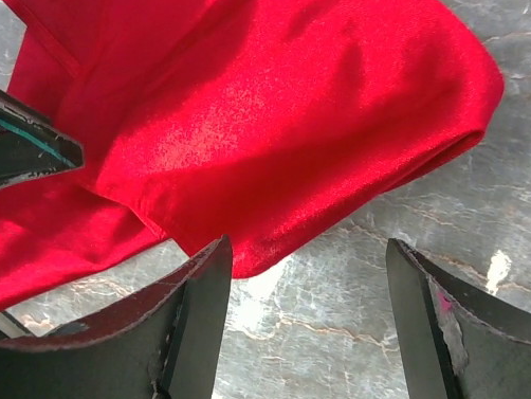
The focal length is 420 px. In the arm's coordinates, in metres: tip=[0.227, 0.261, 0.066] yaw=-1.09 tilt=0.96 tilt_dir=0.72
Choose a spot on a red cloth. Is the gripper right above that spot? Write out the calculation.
Red cloth: at (251, 86)
Spot straight below the gripper: (345, 241)
Error right in the picture ≈ -0.043 m
Error up in the picture ≈ 0.076 m
Picture right, in the arm's axes = (cos(yaw), sin(yaw)) = (cos(-1.09), sin(-1.09)) = (0.462, -0.887)
Picture up, in the arm's axes = (-sin(yaw), cos(yaw)) = (0.887, 0.462)
Move = error right * picture right + error up * picture up = -0.043 * (0.462, -0.887) + 0.076 * (0.887, 0.462) = (0.048, 0.073) m
Goal = tip + move = (0.227, 0.261) + (0.048, 0.073) = (0.275, 0.334) m
Distance to move = sqrt(0.048^2 + 0.073^2) = 0.087 m
Lined up (within 0.02 m)? 0.087 >= 0.02, so no
